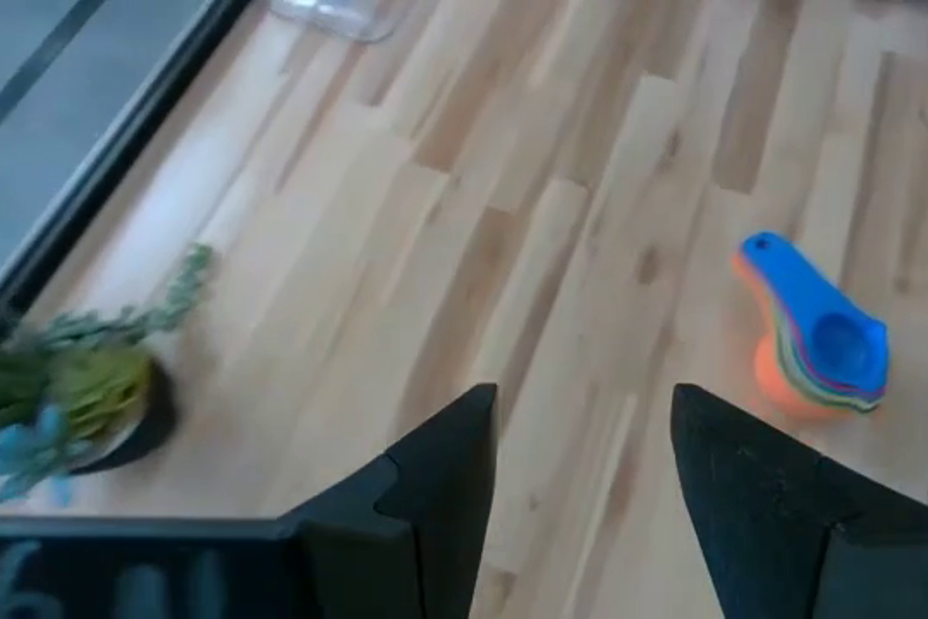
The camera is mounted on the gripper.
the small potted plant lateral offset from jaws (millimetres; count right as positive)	-311
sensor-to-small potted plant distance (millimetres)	356
